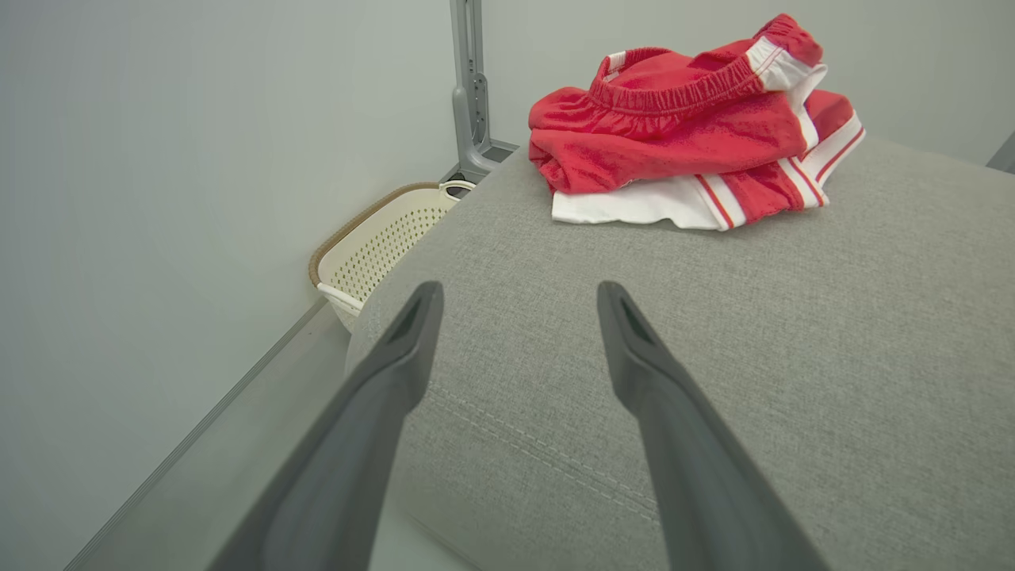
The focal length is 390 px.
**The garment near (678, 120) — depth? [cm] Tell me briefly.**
From where the picture was taken, the garment near (678, 120) is about 27.0 centimeters away.

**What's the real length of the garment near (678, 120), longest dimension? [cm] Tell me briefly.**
The span of the garment near (678, 120) along its longest direction is 23.8 centimeters.

